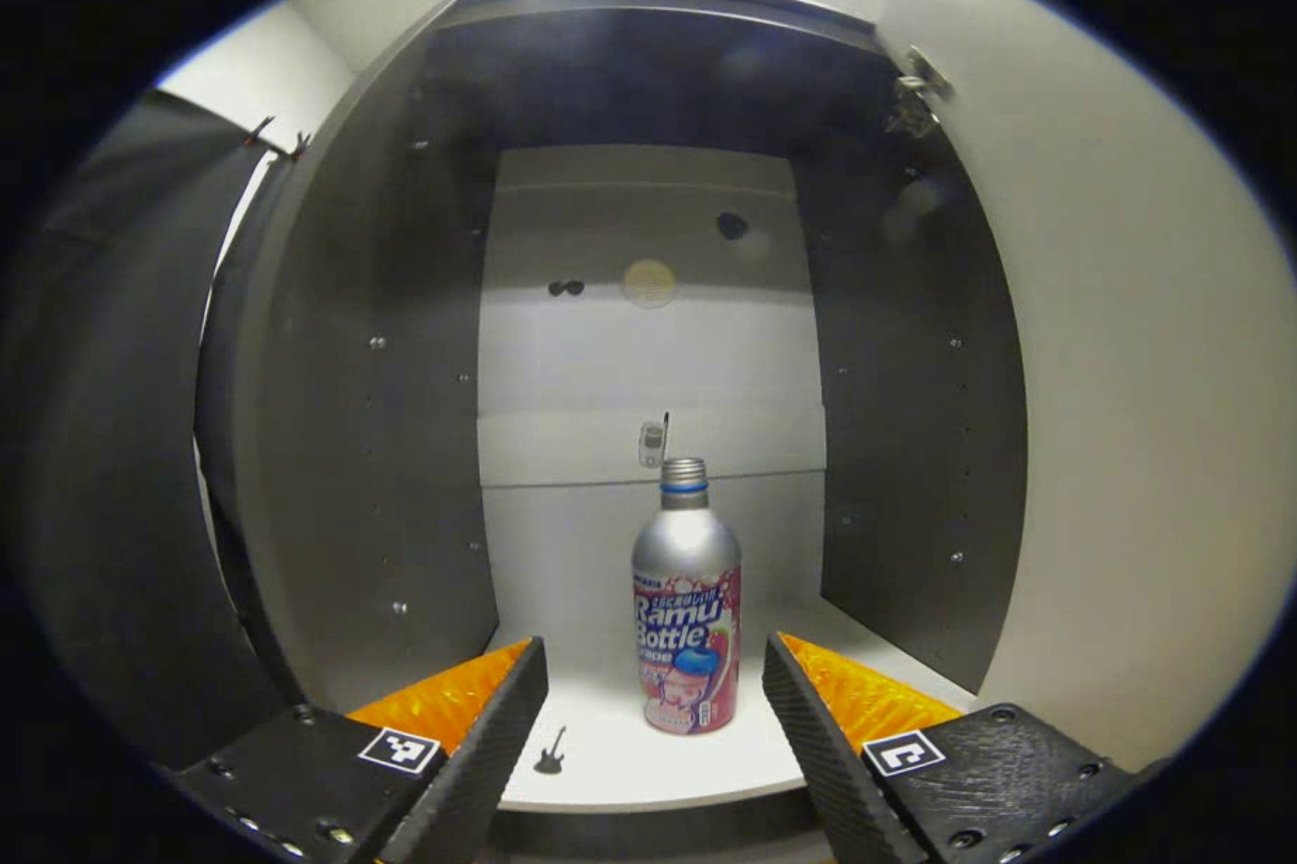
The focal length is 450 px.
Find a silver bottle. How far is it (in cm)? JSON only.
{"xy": [685, 611], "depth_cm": 22.4}
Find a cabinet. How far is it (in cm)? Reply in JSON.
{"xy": [365, 400], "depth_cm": 18.5}
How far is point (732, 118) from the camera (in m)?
0.353
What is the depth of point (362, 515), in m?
0.177
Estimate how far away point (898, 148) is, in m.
0.247
